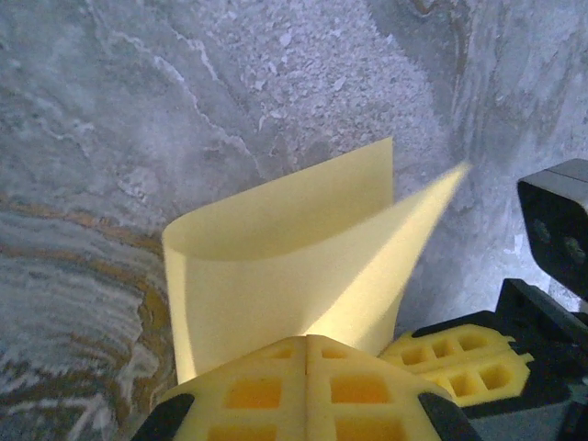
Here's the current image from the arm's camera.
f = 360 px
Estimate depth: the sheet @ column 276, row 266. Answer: 3.9 in
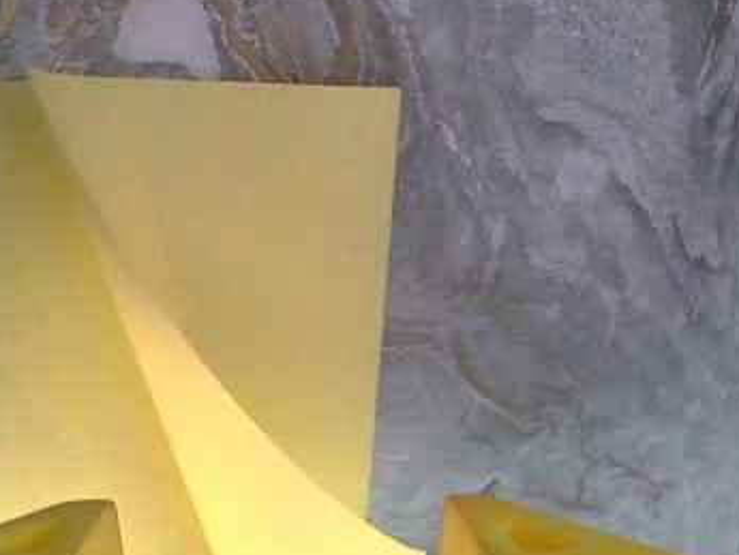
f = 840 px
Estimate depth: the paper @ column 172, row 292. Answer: 6.0 in
